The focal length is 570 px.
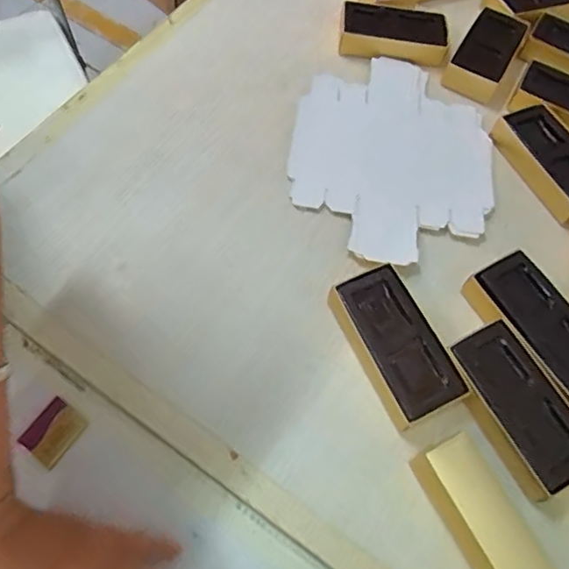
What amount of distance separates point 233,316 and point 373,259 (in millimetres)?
127

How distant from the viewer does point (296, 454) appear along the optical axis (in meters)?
0.43

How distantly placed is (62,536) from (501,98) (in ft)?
1.77

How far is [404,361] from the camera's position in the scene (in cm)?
43.8

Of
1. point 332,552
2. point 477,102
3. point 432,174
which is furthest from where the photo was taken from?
point 477,102

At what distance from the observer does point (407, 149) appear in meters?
0.55

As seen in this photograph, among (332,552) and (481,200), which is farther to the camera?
(481,200)

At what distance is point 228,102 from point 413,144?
0.635ft

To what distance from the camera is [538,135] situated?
21.50 inches

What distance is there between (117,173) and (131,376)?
193 millimetres

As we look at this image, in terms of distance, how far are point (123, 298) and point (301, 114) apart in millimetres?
251

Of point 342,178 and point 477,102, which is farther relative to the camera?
point 477,102

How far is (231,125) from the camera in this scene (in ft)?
1.82

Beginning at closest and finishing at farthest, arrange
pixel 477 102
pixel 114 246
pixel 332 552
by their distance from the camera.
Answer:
1. pixel 332 552
2. pixel 114 246
3. pixel 477 102

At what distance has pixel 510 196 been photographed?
1.855 ft

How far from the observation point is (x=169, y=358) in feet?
1.48

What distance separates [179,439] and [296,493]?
9.0 cm

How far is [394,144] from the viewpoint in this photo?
1.800 ft

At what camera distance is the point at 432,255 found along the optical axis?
0.51 meters

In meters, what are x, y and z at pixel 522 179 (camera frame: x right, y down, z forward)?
(0.231, -0.104, 0.549)

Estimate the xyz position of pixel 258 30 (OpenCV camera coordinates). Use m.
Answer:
(-0.030, -0.290, 0.609)

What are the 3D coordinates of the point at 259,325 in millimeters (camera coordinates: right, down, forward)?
(-21, 32, 468)

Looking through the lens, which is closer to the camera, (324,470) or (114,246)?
(324,470)
